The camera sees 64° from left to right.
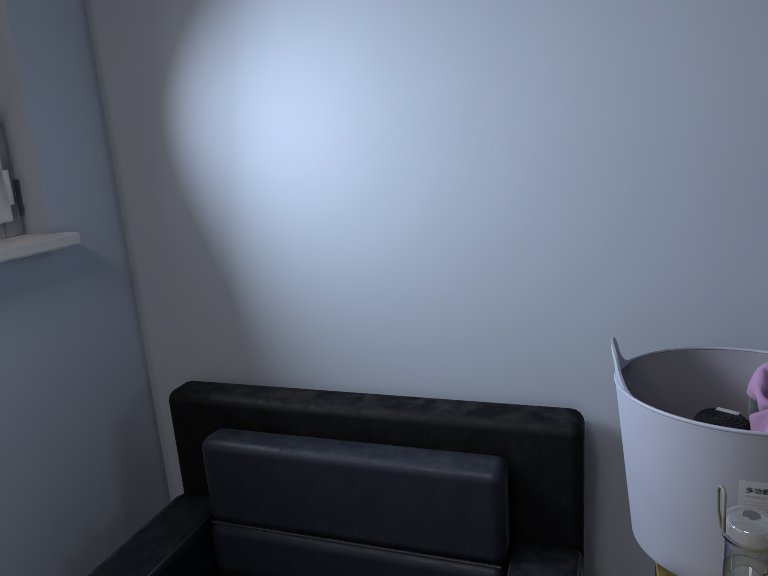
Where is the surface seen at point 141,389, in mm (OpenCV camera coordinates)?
(-704, 295, 1794)

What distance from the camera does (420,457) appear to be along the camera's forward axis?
1382 millimetres

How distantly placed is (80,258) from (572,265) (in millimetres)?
1209

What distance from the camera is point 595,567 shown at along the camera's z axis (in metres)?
1.510

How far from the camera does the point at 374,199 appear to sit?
146.0cm

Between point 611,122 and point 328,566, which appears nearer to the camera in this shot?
point 611,122

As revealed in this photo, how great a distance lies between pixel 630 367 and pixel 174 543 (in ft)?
3.717

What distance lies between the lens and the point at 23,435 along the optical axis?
4.684ft

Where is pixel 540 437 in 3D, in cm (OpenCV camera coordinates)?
(33.9, 32.4, 133.7)

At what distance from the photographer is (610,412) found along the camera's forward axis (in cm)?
140.3

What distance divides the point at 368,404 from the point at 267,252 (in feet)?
1.532

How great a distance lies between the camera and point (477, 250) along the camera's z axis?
4.627 ft

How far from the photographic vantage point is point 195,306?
5.600 feet

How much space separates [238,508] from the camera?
1550 mm

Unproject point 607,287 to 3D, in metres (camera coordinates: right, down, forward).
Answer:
(0.484, -0.001, 1.338)

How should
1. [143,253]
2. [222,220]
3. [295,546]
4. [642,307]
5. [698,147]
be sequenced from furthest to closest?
[143,253]
[222,220]
[295,546]
[642,307]
[698,147]

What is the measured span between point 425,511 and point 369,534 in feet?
0.530

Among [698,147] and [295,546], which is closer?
[698,147]

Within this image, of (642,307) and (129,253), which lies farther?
(129,253)

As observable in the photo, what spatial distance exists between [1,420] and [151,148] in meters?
0.748

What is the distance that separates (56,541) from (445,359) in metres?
1.055

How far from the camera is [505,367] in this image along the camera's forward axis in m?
1.458

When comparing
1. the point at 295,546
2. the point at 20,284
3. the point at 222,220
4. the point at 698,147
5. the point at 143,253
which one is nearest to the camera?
the point at 698,147
